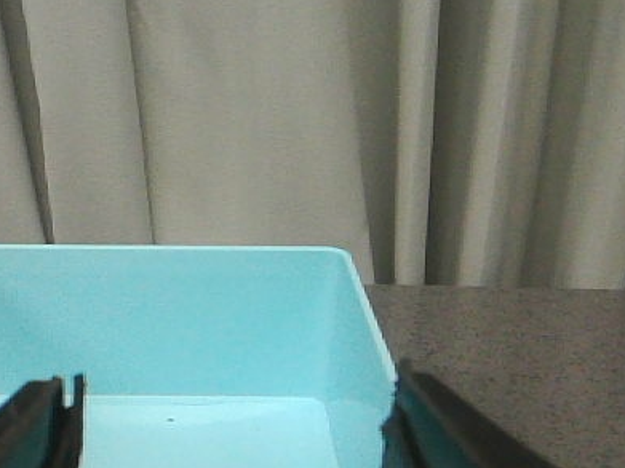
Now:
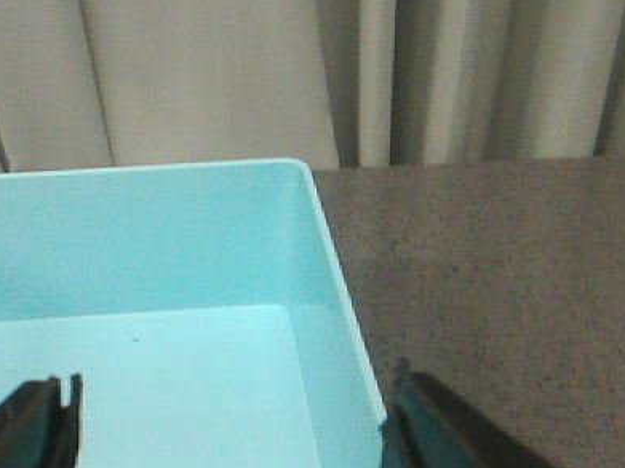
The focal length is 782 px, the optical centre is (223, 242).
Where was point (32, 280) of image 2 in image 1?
[73, 354]
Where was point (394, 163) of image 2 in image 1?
[429, 283]
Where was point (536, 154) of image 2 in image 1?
[570, 284]
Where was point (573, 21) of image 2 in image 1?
[604, 157]
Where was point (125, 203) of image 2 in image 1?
[170, 282]
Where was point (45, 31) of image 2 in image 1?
[106, 134]
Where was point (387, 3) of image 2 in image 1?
[426, 129]
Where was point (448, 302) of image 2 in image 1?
[485, 409]
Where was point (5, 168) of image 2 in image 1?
hidden
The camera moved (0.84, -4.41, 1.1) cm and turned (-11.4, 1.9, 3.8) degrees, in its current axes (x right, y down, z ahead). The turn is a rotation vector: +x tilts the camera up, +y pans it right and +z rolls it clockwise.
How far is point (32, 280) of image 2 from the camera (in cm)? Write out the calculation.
Same point in image 1: (73, 354)
Lens distortion: small
Corrected for the turn = (73, 354) rotated by (11.4, -1.9, -3.8) degrees = (50, 208)
Disparity in y = 208 - 280 = -72 px
Pixels from centre = 208 - 242 = -34 px
Depth = (focal length * move down - pixels from centre * move ahead) / disparity = (782 * (-4.41) - (-34) * 1.1) / (-72) = (-3448.62 - (-37.4)) / (-72) = -3411.22 / (-72) = 47.4 cm
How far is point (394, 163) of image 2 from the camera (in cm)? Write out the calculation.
Same point in image 1: (429, 283)
Lens distortion: small
Corrected for the turn = (429, 283) rotated by (11.4, -1.9, -3.8) degrees = (401, 114)
Disparity in y = 114 - 163 = -49 px
Pixels from centre = 114 - 242 = -128 px
Depth = (focal length * move down - pixels from centre * move ahead) / disparity = (782 * (-4.41) - (-128) * 1.1) / (-49) = (-3448.62 - (-140.8)) / (-49) = -3307.82 / (-49) = 67.5 cm
